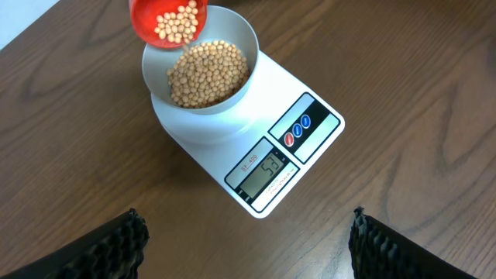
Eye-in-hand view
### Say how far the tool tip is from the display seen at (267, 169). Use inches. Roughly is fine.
around 7 in

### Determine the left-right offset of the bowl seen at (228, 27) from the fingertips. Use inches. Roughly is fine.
1 in left

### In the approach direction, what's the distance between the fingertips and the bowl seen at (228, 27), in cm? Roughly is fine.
around 23 cm

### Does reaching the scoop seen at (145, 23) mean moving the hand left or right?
left

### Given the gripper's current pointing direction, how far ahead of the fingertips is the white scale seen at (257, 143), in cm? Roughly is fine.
around 18 cm

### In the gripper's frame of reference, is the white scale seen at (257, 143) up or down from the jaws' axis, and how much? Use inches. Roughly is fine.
2 in down

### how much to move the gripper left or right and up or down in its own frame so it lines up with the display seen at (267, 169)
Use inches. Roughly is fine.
1 in right, then 3 in down

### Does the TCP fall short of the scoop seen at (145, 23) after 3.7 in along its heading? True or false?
true

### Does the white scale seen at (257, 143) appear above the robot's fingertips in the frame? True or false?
true

